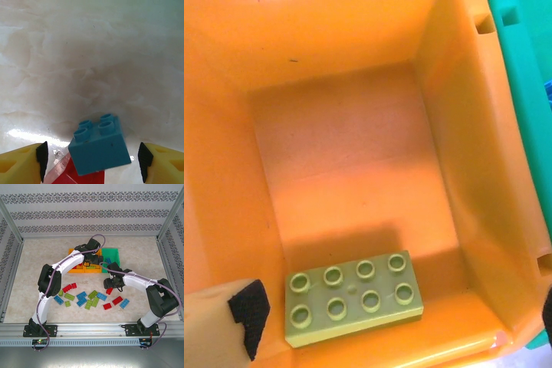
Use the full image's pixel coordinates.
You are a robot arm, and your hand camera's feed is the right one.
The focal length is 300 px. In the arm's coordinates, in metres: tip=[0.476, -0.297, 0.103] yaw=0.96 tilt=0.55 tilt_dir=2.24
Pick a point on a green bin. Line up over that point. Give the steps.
Green bin: at (529, 152)
Going straight down, the gripper lands at: (382, 261)
Offset right in the image ≈ 0.045 m
Offset up in the image ≈ 0.047 m
Image right, in the arm's axes = (cos(yaw), sin(yaw)) = (cos(0.96), sin(0.96)) = (0.574, 0.819)
Image up, in the arm's axes = (-sin(yaw), cos(yaw)) = (-0.819, 0.574)
Move = offset right × image right + offset up × image up = 0.045 × (0.574, 0.819) + 0.047 × (-0.819, 0.574) = (-0.013, 0.064) m
Goal = tip + move = (0.476, -0.297) + (-0.013, 0.064) = (0.463, -0.233) m
Length of the move = √((-0.013)² + 0.064²) = 0.065 m
Lined up already (within 0.02 m)? 0.065 ≥ 0.02, so no
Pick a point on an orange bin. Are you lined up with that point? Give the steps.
Orange bin: at (453, 152)
Going straight down, the gripper lands at: (382, 261)
Offset right in the image ≈ 0.034 m
Offset up in the image ≈ 0.056 m
Image right, in the arm's axes = (cos(yaw), sin(yaw)) = (cos(0.96), sin(0.96)) = (0.574, 0.819)
Image up, in the arm's axes = (-sin(yaw), cos(yaw)) = (-0.819, 0.574)
Move = offset right × image right + offset up × image up = 0.034 × (0.574, 0.819) + 0.056 × (-0.819, 0.574) = (-0.026, 0.060) m
Goal = tip + move = (0.476, -0.297) + (-0.026, 0.060) = (0.450, -0.237) m
Length of the move = √((-0.026)² + 0.060²) = 0.065 m
Lined up (within 0.02 m)? 0.065 ≥ 0.02, so no
